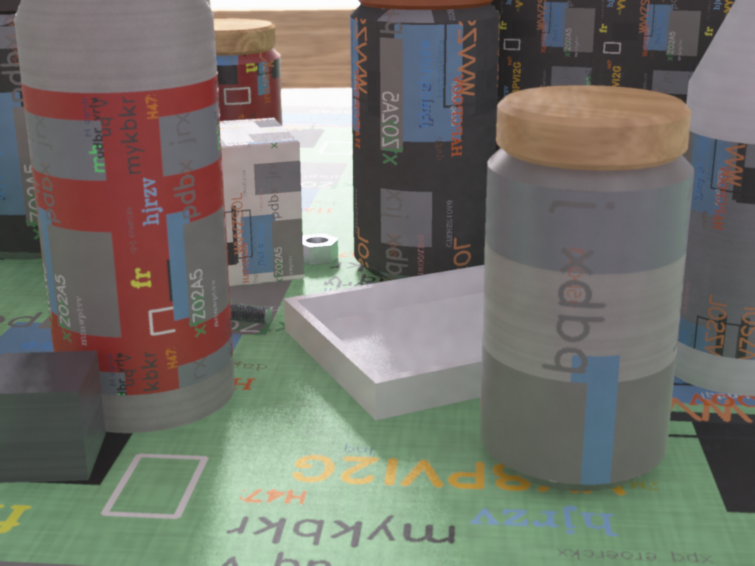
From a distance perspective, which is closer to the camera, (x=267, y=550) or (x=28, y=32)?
(x=267, y=550)

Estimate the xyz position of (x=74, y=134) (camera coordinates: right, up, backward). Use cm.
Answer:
(-9.8, 4.8, -35.1)

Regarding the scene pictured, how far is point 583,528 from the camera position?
1.078 feet

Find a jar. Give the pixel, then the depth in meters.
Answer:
(583, 282), 0.318 meters

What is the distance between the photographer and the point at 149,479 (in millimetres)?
357

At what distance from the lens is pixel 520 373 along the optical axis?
338 mm

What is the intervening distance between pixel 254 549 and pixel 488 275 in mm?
111

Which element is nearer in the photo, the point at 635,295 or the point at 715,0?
the point at 635,295

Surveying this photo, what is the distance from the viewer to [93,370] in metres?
0.37

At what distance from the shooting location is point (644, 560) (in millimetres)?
313

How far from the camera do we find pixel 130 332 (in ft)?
1.23

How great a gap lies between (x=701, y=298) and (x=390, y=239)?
163 mm

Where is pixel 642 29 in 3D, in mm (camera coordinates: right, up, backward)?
(130, 124, -529)

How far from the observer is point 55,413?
348 mm

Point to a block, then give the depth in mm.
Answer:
(49, 416), 348 mm

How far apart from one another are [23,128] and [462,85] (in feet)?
0.72

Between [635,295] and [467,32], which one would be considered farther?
[467,32]

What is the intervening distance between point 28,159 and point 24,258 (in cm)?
5.5

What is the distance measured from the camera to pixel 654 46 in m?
0.53
